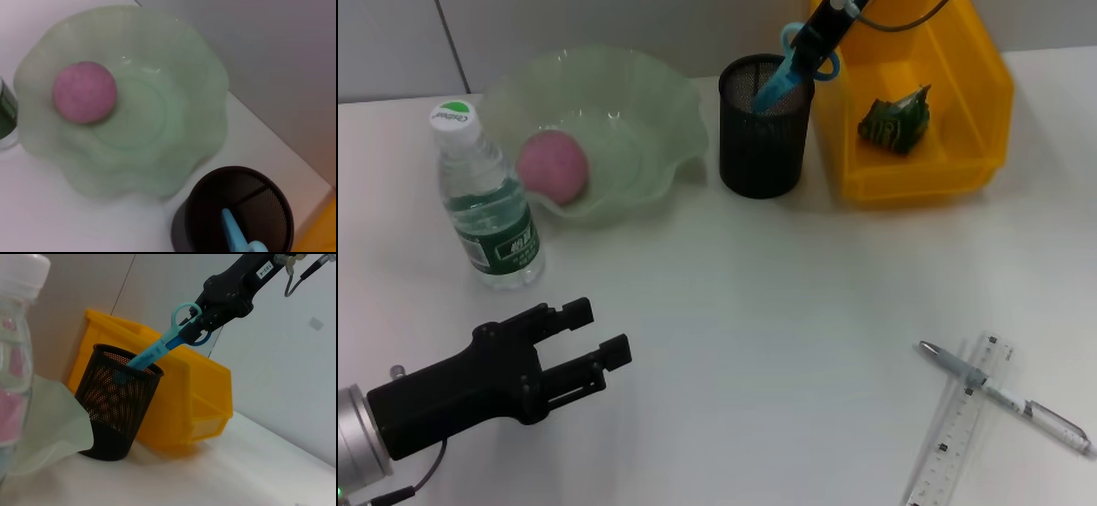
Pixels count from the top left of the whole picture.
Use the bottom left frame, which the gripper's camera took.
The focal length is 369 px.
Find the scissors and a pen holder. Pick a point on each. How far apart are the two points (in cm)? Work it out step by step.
Scissors: at (163, 342), depth: about 39.8 cm
Pen holder: at (118, 402), depth: about 38.5 cm
Offset in the image plane: about 7.9 cm
Depth offset = 39.8 - 38.5 = 1.3 cm
Straight-line distance = sqrt(offset in the image plane^2 + depth offset^2) = sqrt(7.9^2 + 1.3^2) = 8.0 cm
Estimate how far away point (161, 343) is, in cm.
40.0
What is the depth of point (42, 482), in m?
0.314
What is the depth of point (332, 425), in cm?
81.7
